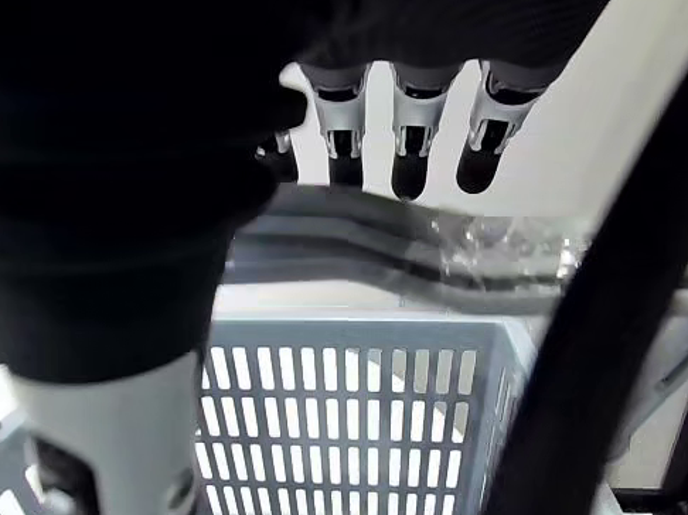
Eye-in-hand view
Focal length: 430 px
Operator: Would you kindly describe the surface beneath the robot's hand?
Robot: It is a plain, pale, whitish surface.
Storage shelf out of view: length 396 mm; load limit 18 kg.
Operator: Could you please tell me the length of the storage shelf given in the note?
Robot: 396 mm
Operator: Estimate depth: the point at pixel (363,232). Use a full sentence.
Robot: The scene depth at the point at pixel (363,232) is 4.1 inches.
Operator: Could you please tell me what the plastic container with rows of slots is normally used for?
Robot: Holding and carrying items
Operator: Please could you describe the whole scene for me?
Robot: A robotic hand with black and grey fingers reaches in from the top of the view over a pale surface. Below the fingers lies a greyish item with a shiny, clear plastic-looking part, and nearer the bottom is a grey-blue slotted basket. Dark, out-of-focus shapes block parts of the left and right sides.
